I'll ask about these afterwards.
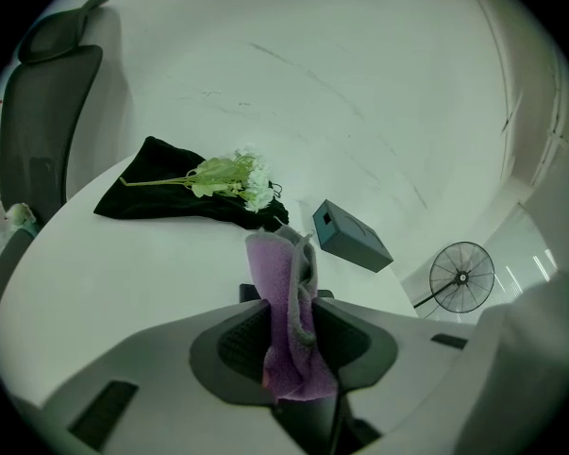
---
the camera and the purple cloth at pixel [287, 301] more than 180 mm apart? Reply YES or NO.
NO

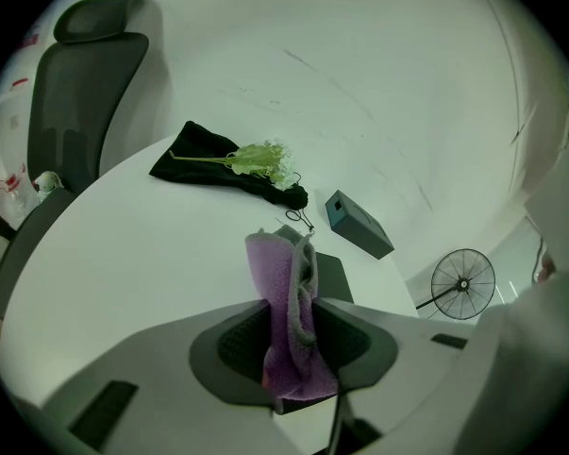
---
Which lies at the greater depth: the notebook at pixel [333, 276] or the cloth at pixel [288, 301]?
notebook

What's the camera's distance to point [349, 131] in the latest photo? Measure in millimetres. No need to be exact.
369

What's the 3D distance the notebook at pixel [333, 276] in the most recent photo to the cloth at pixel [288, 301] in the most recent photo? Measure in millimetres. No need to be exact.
164

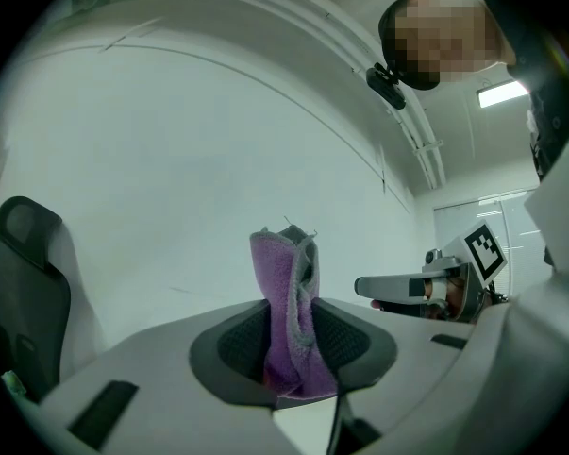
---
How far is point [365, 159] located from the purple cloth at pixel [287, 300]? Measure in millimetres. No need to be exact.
1373

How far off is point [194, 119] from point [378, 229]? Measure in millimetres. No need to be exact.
1342

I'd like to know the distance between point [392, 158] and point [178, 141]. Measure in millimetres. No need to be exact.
2366

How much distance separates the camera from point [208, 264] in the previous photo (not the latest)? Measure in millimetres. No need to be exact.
153

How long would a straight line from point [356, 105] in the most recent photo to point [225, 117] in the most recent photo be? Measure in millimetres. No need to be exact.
1689

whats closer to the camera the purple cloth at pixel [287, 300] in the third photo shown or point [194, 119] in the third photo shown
purple cloth at pixel [287, 300] in the third photo shown

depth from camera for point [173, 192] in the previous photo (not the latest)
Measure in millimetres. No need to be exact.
186

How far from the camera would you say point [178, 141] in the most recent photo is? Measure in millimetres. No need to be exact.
415

